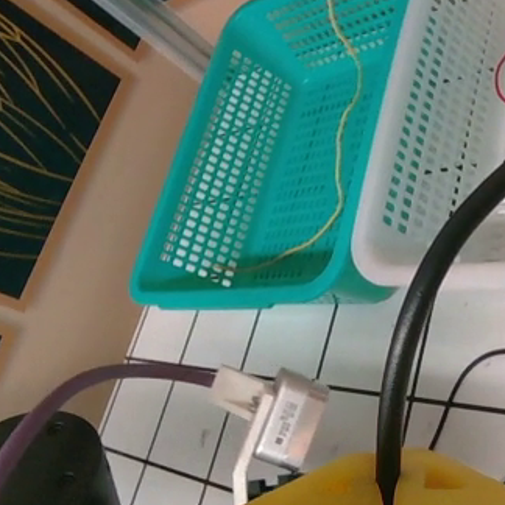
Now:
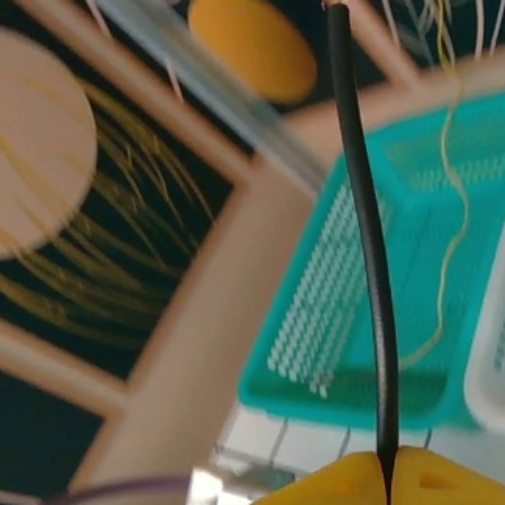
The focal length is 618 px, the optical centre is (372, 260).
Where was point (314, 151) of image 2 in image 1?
[201, 33]
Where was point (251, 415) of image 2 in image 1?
[159, 318]
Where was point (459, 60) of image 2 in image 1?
out of view
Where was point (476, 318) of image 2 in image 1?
[363, 174]
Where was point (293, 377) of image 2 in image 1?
[192, 271]
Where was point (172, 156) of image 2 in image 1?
[39, 48]
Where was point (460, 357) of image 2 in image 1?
[349, 216]
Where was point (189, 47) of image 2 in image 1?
out of view
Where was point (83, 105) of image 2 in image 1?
out of view
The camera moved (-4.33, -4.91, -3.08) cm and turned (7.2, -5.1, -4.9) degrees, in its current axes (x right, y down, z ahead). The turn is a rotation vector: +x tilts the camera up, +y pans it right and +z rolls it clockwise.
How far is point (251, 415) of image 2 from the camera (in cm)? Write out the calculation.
Match in image 1: (159, 318)
Lens distortion: small
With the camera's turn undone = (159, 318) rotated by (-7.2, 5.1, 4.9) degrees = (208, 379)
Shift in x = 208 - 251 = -43 px
Pixels from centre = 208 - 372 = -164 px
Depth = (focal length · move right - pixels from centre · move ahead) / shift = (618 · (-4.33) - (-164) · (-3.08)) / (-43) = (-2675.94 - 505.12) / (-43) = -3181.06 / (-43) = 74.0 cm
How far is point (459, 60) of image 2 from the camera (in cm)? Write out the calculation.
Match in image 1: out of view, so can't triangulate
Estimated depth ≈ 67.7 cm
